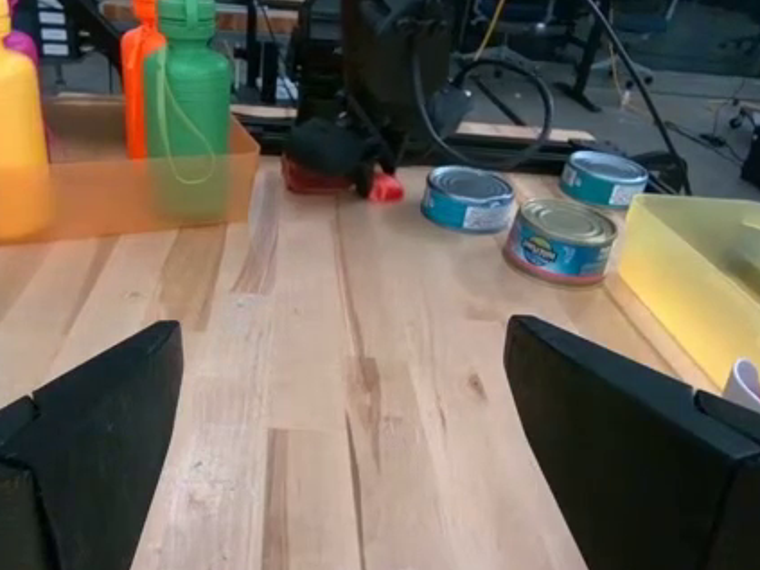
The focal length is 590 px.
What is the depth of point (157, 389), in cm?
9.1
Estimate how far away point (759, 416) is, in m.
0.07
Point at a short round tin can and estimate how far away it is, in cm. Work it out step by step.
Pixel: (559, 245)
Endpoints: (512, 225), (607, 257)
Apparent span = sqrt((607 - 512)^2 + (257 - 225)^2) = 100 px
Real span: about 7.7 cm
Depth = focal length * real span / apparent span = 590 * 7.7 / 100 = 45.4 cm
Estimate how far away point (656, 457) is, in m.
0.07
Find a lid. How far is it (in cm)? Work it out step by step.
Pixel: (187, 11)
Endpoints: (157, 4), (214, 4)
Apparent span = 214 - 157 = 57 px
Real span: about 4.4 cm
Depth = focal length * real span / apparent span = 590 * 4.4 / 57 = 45.5 cm
